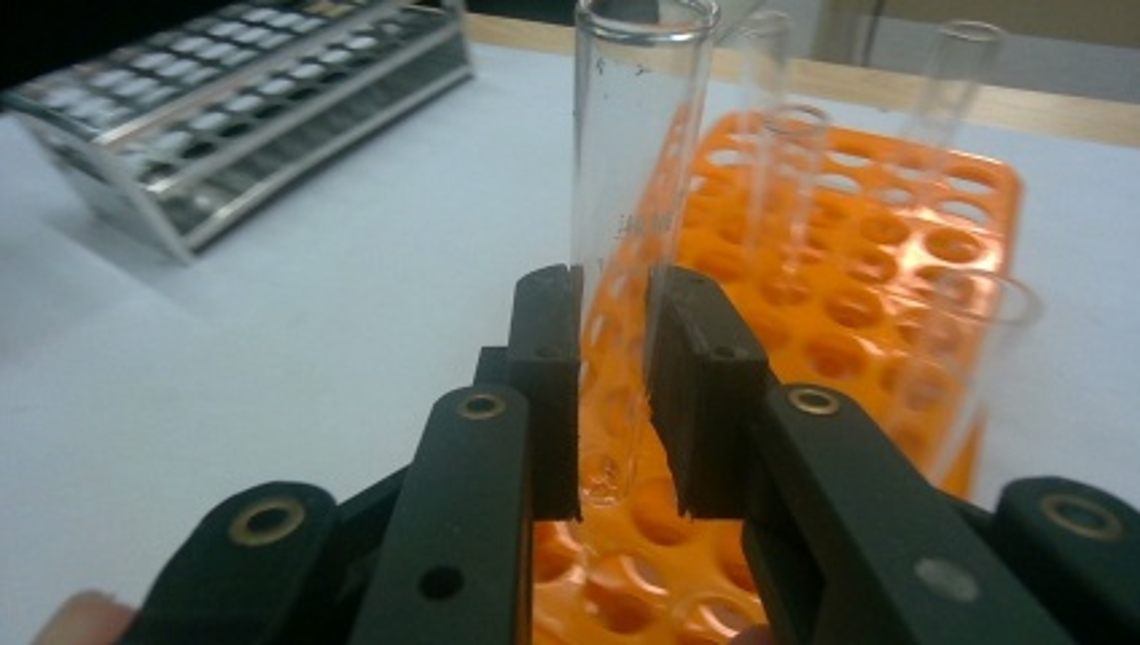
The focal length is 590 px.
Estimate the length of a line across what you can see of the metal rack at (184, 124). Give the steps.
Real size ≈ 24.8 cm
Edges: (74, 184), (463, 36)
Apparent size = √((463 - 74)² + (184 - 36)²) = 416 px
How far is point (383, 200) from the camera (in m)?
0.33
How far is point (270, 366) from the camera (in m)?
0.25
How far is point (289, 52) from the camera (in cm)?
31.4
